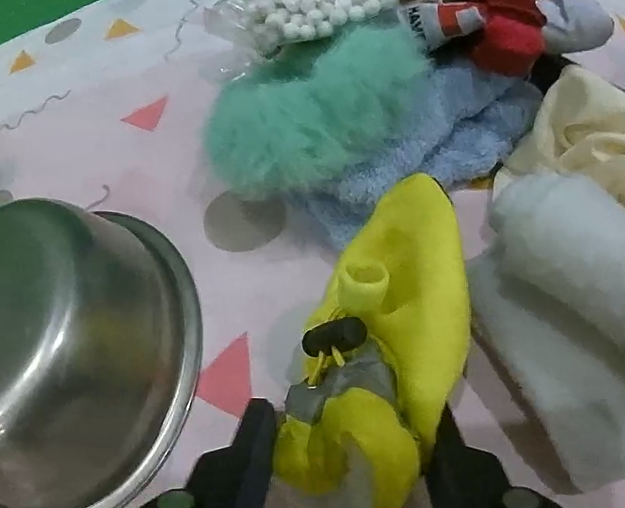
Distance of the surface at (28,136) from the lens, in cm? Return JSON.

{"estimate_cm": 22.9}

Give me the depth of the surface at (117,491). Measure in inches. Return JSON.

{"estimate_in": 4.9}

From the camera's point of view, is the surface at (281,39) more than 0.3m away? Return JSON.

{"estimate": false}

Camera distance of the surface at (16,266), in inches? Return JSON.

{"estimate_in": 4.9}

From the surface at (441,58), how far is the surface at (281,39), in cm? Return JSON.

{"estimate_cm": 5.8}

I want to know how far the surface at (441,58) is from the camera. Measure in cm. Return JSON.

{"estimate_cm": 15.3}

